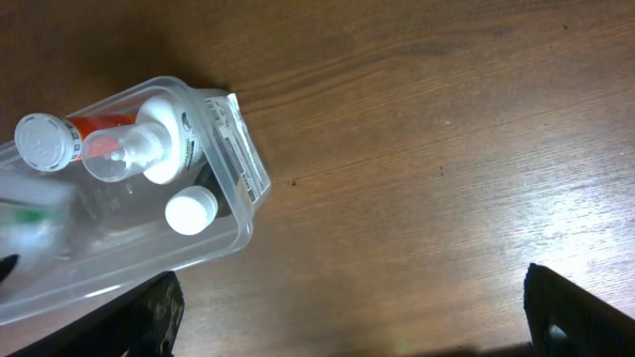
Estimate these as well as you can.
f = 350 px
The off-center distance of the white cap at pixel x=190, y=212 from the gripper centerline is 10.0 cm to the left.
The camera sees the white cap at pixel x=190, y=212 at a depth of 23.2 cm.
